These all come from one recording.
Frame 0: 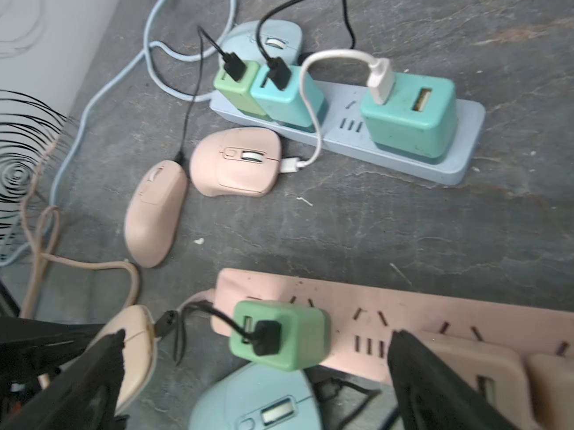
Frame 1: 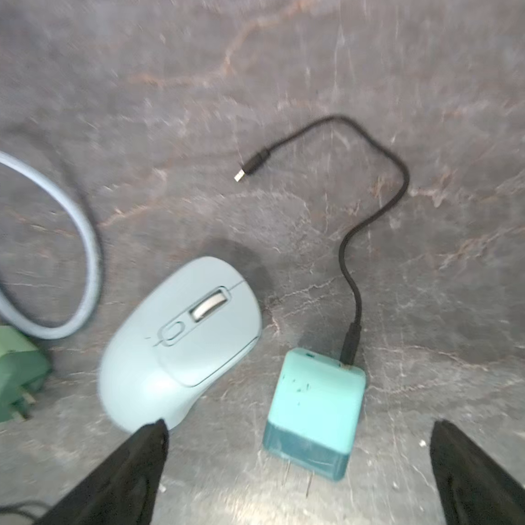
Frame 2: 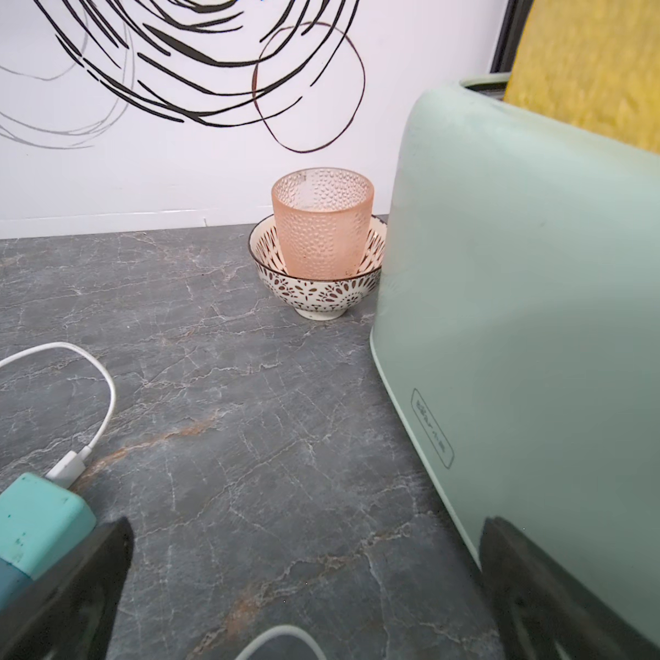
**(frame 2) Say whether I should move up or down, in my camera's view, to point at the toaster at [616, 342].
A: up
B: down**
A

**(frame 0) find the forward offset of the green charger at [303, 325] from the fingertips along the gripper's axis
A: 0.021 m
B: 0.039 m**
B

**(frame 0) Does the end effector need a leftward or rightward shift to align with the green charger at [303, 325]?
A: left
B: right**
B

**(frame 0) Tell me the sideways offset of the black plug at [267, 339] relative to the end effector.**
0.004 m to the right

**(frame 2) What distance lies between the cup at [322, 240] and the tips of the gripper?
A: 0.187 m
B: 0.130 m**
A

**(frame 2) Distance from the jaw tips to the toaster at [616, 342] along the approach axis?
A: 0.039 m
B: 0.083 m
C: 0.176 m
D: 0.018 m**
D

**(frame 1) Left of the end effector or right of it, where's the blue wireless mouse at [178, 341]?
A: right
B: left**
B

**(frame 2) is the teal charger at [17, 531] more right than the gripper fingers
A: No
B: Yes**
A

